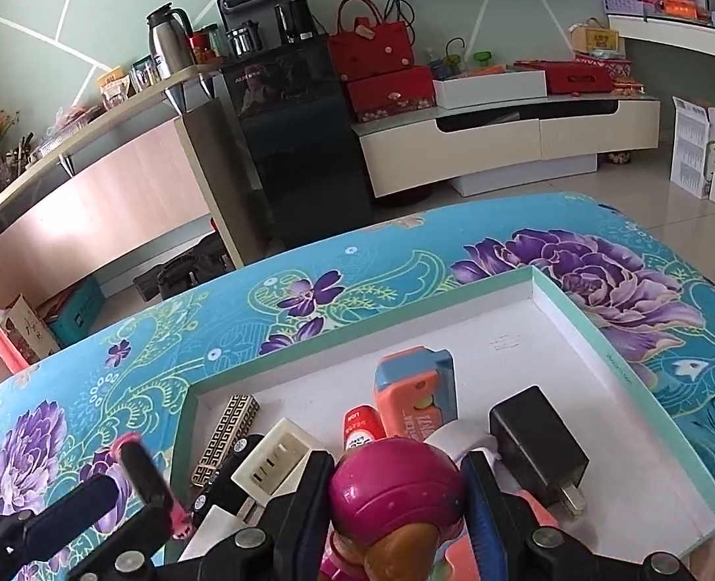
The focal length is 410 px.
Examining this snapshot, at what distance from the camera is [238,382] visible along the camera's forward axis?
0.303 metres

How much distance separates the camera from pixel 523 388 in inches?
9.39

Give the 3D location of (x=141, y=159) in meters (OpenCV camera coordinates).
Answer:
(-0.786, -0.503, 1.273)

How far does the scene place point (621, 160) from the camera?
4.856 ft

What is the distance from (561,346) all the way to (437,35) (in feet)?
5.142

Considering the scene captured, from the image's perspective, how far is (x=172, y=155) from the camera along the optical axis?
1293mm

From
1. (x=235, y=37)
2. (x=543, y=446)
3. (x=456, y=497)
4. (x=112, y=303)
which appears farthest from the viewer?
(x=112, y=303)

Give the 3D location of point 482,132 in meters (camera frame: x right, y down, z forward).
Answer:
(0.415, -0.560, 1.279)

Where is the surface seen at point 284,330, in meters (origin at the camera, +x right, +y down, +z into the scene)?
(-0.067, 0.035, 0.362)

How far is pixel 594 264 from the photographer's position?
315mm

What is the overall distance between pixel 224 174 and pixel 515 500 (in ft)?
4.059

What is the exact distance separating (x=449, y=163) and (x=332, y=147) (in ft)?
1.330

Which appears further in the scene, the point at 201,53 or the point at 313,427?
the point at 201,53

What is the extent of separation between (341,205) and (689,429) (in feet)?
4.088

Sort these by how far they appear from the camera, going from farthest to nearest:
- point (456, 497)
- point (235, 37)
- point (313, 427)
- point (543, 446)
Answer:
point (235, 37)
point (313, 427)
point (543, 446)
point (456, 497)

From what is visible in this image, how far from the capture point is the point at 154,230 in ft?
4.711

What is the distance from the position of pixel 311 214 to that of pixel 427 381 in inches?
47.36

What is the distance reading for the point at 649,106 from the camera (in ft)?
4.132

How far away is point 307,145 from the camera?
1213mm

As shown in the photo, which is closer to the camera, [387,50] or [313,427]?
[313,427]

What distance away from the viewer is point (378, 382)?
0.190 metres

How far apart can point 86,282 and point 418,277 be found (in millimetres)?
1794

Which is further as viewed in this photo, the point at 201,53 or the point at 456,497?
the point at 201,53
